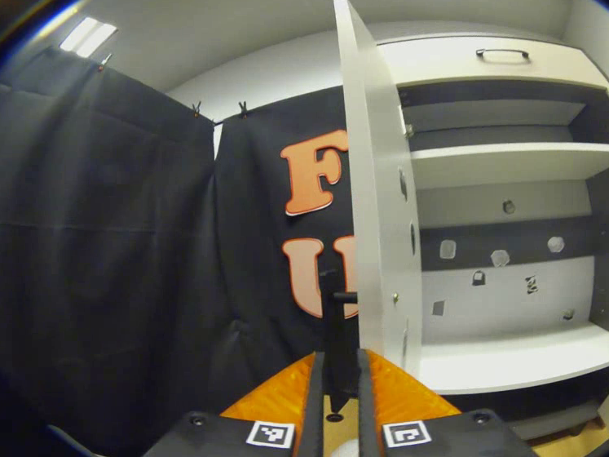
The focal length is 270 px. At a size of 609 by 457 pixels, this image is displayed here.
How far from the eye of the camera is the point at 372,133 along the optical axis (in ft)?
0.524

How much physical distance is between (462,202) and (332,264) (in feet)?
1.408

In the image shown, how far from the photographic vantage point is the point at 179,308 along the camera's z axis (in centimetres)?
87.3

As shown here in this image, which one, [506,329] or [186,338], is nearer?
[506,329]

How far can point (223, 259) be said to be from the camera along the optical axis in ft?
3.268

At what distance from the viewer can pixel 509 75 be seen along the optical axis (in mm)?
278

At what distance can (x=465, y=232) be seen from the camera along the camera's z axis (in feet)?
1.773

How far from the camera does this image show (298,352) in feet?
2.837

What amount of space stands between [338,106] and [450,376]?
0.989 meters

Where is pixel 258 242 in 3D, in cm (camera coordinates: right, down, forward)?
(-16.9, 5.8, 93.3)

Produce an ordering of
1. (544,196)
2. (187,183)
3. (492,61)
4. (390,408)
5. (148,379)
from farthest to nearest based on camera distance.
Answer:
(187,183) > (148,379) > (544,196) > (492,61) > (390,408)

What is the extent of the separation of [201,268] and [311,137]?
2.256 feet

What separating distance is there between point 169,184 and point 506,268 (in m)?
1.171

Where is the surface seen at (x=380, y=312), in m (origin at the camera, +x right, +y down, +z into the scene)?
(0.044, 0.057, 0.143)

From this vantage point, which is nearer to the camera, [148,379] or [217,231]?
[148,379]

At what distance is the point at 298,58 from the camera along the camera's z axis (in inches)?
54.22

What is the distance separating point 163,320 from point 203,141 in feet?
2.896

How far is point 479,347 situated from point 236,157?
1.126m

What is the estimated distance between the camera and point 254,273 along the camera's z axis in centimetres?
94.6

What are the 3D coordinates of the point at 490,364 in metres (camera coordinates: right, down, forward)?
(0.412, 0.357, 0.404)

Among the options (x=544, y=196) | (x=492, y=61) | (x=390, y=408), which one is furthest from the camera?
(x=544, y=196)

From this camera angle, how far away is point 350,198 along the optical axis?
0.780m

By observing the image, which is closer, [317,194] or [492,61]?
[492,61]
